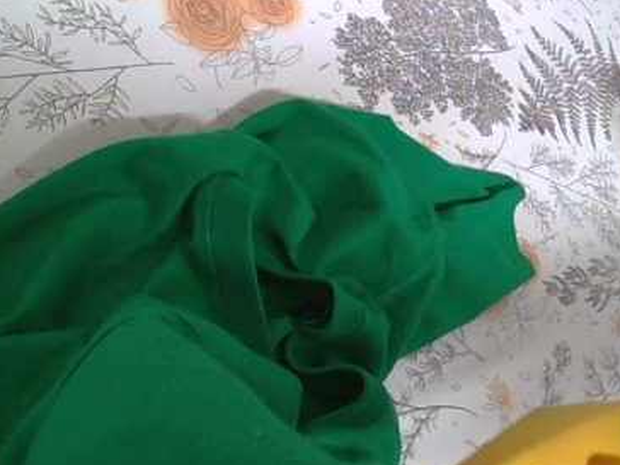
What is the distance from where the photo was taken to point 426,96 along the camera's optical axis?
414 millimetres

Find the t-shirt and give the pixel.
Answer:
(108,397)

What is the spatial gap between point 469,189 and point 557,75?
160 mm

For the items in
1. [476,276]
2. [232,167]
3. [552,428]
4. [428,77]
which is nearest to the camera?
[552,428]

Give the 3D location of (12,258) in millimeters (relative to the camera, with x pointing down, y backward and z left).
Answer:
(10, -256, 115)

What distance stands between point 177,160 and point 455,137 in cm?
20.4

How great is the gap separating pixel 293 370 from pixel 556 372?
216mm

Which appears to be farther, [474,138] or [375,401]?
[474,138]

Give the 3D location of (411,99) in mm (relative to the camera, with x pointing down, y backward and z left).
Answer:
(-79, -406, -61)

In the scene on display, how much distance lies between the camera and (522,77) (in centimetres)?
47.1

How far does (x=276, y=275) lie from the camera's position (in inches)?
11.52

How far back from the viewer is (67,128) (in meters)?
0.290

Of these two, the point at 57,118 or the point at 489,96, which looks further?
the point at 489,96

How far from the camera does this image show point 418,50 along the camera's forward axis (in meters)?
0.420

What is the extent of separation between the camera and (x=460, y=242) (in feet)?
1.213

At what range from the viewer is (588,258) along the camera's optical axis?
0.460 m

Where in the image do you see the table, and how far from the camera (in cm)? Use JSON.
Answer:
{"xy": [482, 378], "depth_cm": 37.9}

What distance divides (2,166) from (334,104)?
0.176m

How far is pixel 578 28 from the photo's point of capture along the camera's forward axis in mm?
525
